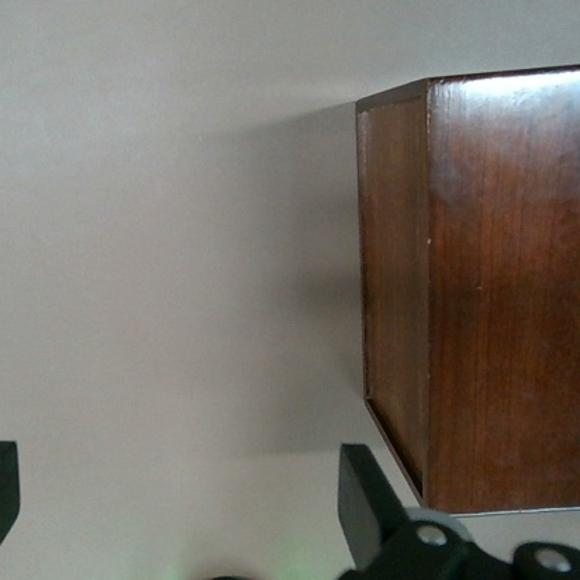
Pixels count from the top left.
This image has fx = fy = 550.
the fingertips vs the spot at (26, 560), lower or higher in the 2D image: Higher
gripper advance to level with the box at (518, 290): 9 in
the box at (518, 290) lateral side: Right
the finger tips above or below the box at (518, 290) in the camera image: Below
